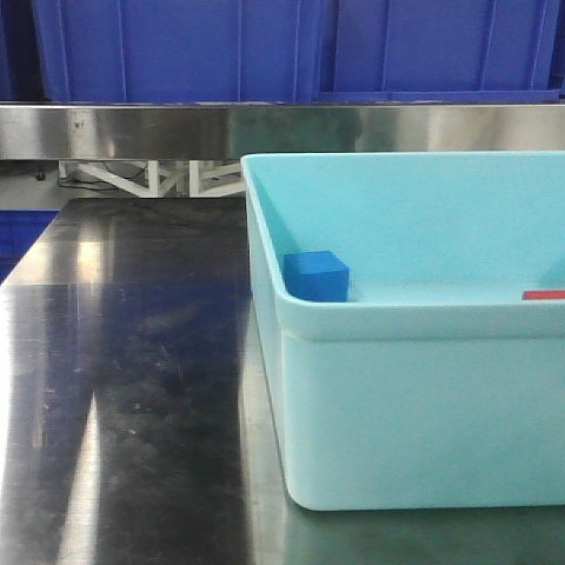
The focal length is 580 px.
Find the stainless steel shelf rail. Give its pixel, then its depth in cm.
(7, 132), 63.3 cm
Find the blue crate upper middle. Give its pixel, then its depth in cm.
(90, 52), 68.1 cm
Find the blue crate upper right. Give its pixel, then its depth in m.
(369, 51), 0.783 m
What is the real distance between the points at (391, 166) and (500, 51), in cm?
50.4
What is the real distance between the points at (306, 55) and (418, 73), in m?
0.206
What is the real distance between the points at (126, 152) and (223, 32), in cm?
18.6
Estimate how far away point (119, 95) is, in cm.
70.1
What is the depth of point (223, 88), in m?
0.701
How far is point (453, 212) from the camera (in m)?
0.428
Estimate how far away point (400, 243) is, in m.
0.434
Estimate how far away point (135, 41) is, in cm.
67.8
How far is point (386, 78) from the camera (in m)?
0.798
